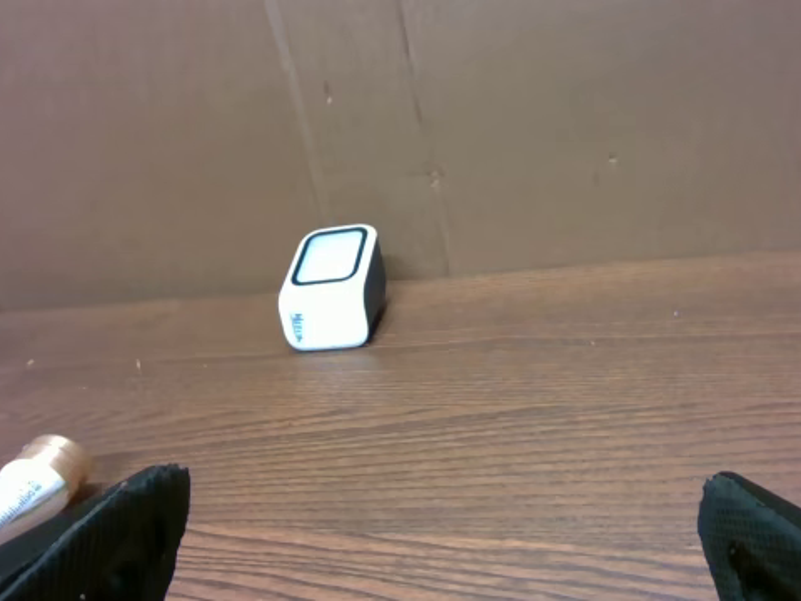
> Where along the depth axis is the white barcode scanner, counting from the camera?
about 20.4 inches
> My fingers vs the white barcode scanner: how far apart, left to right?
left: 4.3 inches
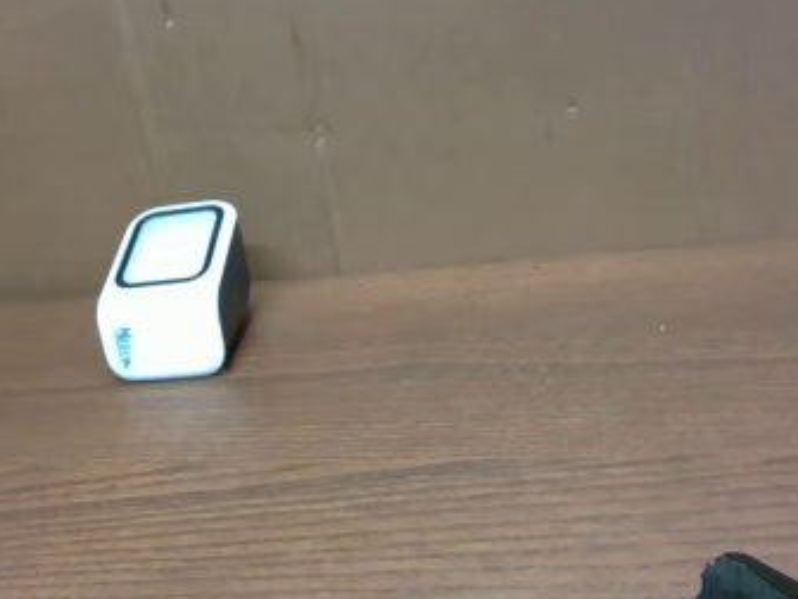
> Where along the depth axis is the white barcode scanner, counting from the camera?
about 20.3 inches
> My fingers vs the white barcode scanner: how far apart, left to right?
left: 4.3 inches
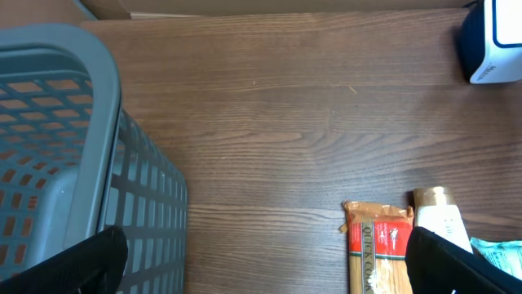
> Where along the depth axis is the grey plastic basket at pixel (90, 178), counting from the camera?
about 5.8 inches
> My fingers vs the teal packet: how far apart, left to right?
right: 12.0 inches
